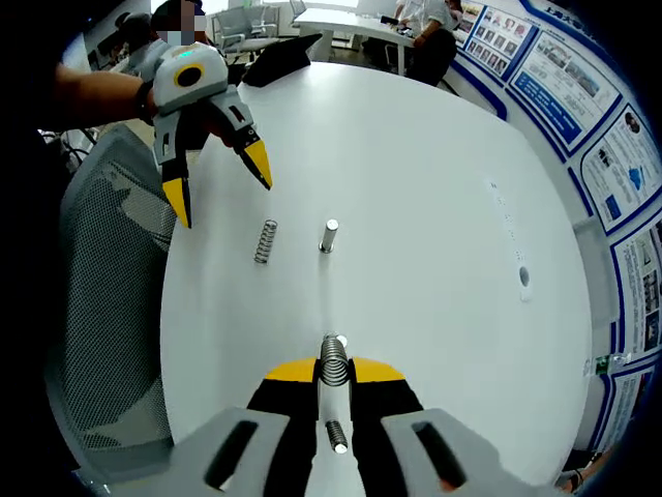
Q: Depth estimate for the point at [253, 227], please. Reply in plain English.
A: Estimated at 25.7 centimetres.
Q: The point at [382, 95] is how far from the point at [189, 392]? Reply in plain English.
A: Best guess: 67.6 centimetres.
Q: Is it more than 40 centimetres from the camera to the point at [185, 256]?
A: Nope.
